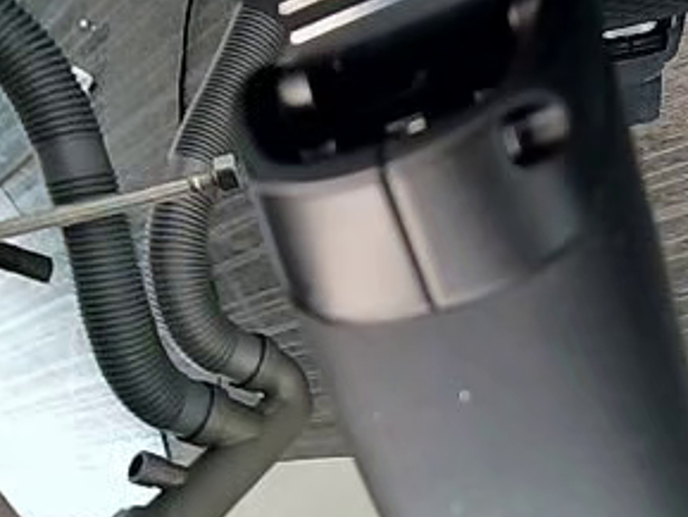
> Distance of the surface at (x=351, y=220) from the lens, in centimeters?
5
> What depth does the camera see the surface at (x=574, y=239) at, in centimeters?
5
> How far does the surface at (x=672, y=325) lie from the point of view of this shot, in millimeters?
54
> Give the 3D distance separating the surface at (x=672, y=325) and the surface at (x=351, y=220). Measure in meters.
0.03
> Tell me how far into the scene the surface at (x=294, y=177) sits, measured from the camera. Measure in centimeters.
5
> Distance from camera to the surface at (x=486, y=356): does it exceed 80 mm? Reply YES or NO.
NO
